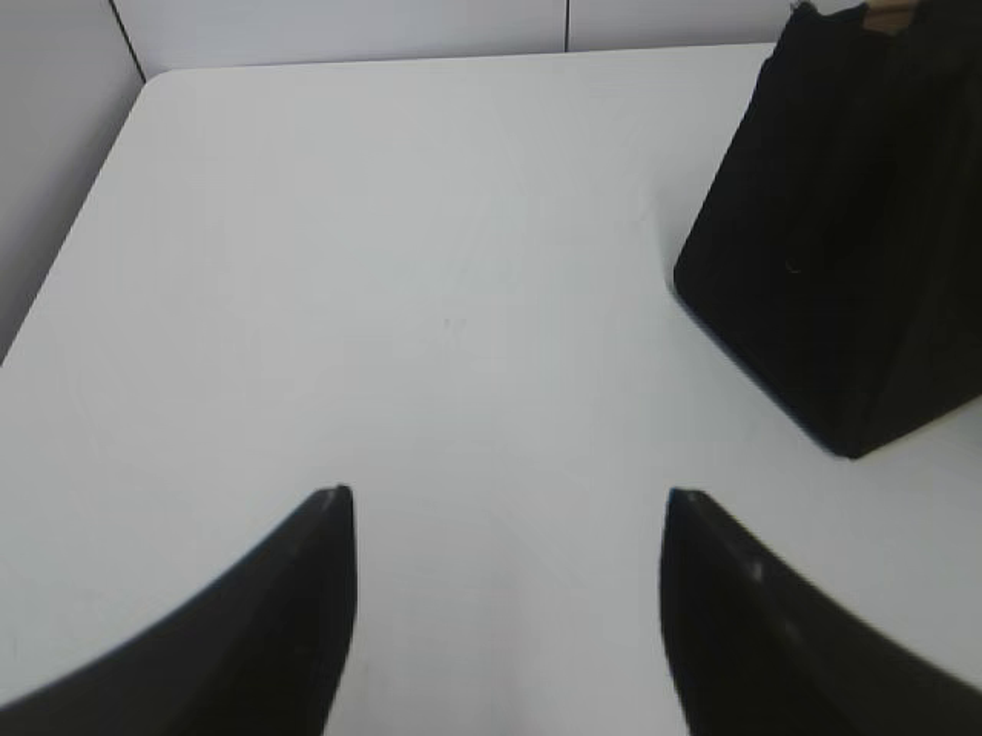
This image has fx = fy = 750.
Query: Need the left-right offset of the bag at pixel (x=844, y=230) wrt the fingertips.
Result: 17.1 cm right
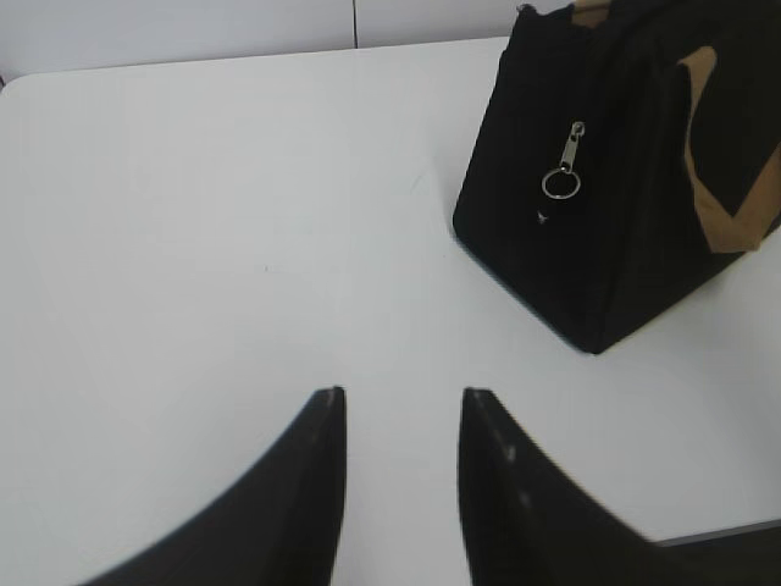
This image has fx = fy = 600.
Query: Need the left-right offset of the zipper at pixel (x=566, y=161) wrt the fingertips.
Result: 10.9 cm right
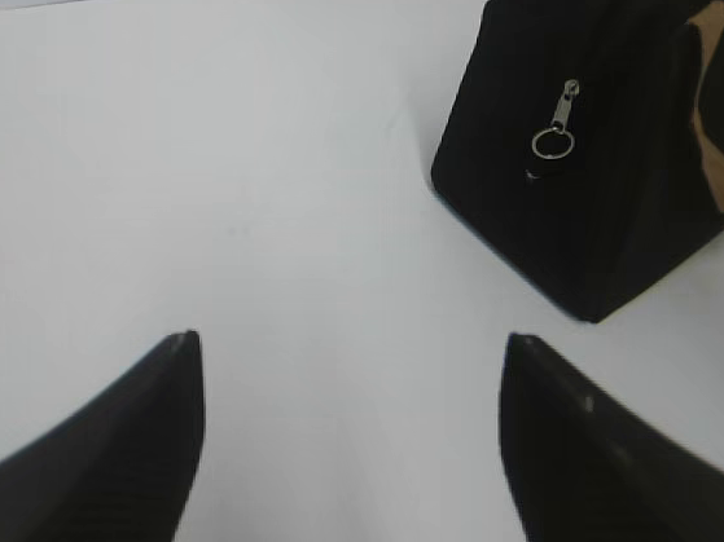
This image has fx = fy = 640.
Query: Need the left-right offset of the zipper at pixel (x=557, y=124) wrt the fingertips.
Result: 12.5 cm right
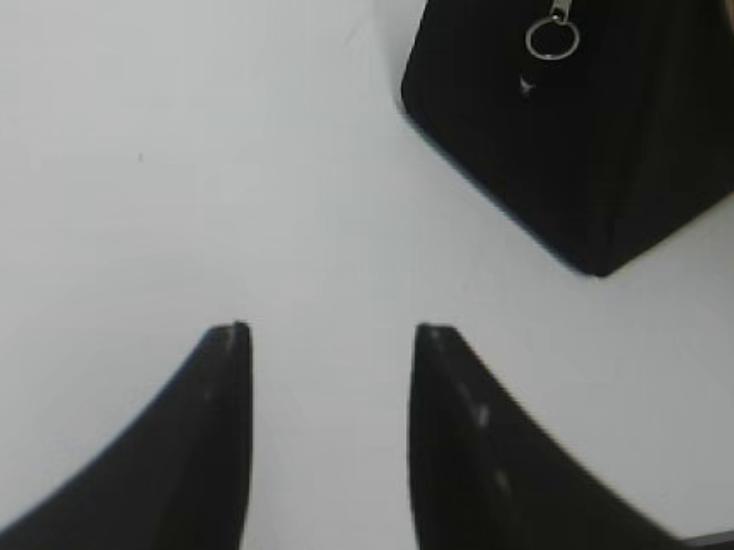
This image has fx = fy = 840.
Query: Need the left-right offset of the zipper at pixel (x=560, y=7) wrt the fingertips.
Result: 10.9 cm right
